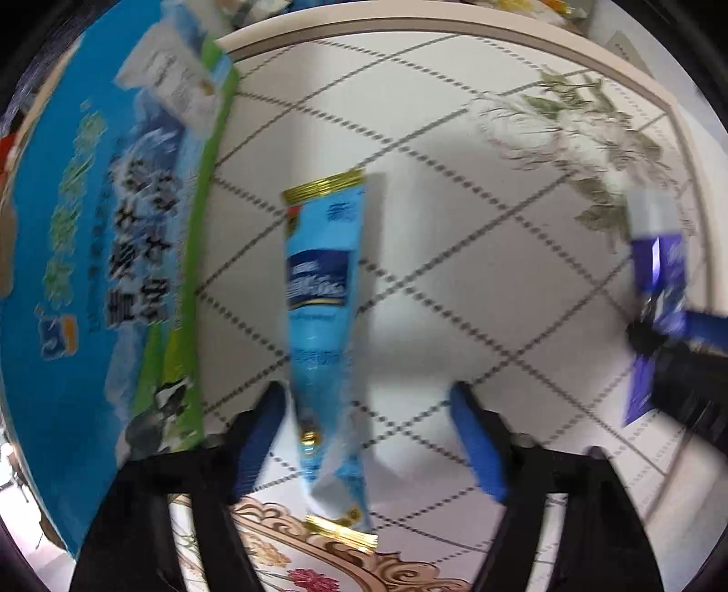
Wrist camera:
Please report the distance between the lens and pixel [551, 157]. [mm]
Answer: 95
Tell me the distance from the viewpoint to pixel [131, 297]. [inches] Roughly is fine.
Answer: 3
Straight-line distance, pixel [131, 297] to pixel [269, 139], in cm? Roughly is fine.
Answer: 9
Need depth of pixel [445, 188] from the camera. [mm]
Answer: 103
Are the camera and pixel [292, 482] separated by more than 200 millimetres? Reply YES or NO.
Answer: NO
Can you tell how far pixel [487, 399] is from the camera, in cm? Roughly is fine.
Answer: 11
